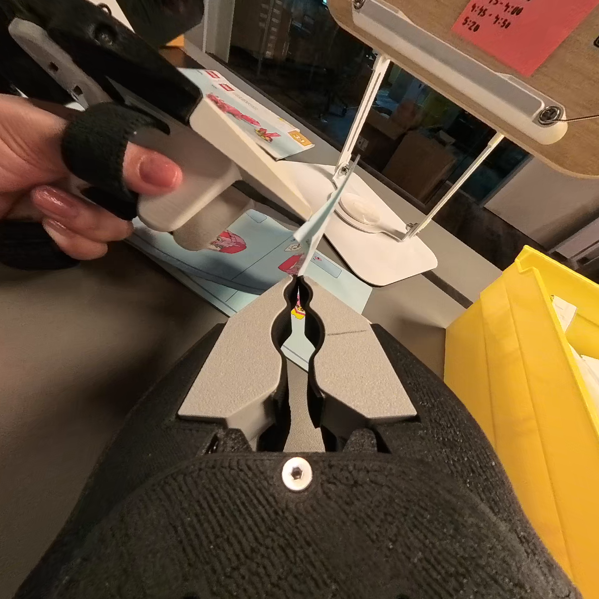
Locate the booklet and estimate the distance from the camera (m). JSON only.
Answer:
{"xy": [226, 259], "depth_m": 0.208}

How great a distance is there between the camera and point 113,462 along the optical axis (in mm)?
56

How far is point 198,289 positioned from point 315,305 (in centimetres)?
11.1

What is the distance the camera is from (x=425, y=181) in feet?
7.68

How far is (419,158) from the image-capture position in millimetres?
2291

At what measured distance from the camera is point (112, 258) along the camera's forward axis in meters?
0.17

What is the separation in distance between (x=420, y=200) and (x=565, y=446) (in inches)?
109.65

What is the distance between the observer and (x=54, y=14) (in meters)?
0.09

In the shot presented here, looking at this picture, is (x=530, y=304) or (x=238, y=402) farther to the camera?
(x=530, y=304)

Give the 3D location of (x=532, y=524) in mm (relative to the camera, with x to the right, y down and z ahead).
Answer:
(95, 92, 103)

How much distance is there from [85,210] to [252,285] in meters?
0.11

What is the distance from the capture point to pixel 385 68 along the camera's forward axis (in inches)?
10.69

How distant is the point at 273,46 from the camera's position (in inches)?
118.25

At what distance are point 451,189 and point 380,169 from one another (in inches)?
107.87

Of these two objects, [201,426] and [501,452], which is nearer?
[201,426]

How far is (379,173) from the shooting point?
99.39 inches

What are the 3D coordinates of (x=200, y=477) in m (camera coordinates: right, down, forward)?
(-0.020, 0.035, 0.050)

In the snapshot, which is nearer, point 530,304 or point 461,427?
point 461,427
